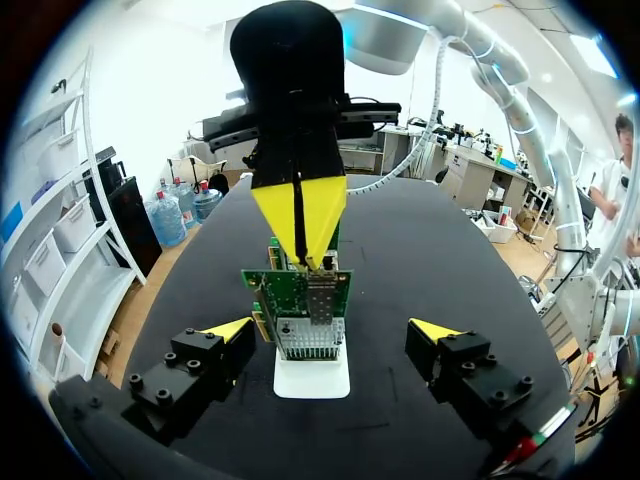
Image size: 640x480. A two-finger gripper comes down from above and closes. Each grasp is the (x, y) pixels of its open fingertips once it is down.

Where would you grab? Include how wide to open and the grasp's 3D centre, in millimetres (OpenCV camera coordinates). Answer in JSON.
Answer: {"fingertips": [[232, 301], [364, 292]], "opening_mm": 84, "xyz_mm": [-20, 33, 125]}

